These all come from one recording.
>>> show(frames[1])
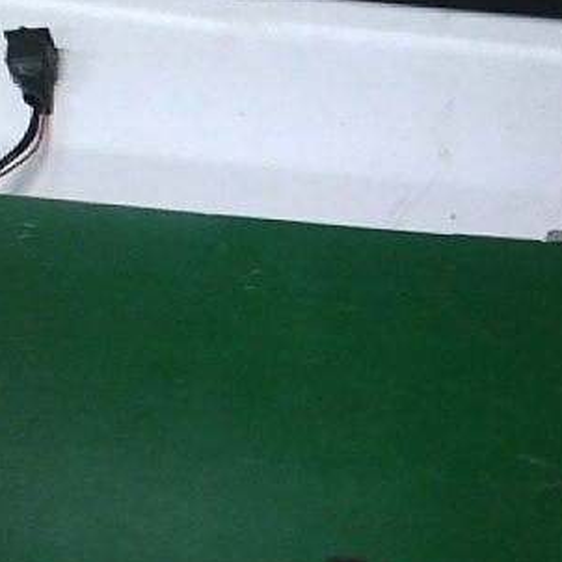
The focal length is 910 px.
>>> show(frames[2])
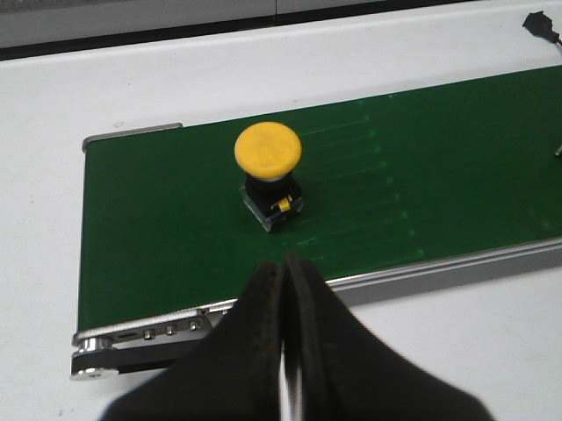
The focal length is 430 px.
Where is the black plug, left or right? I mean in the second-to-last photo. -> Left.
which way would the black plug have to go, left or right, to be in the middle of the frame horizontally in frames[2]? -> Left.
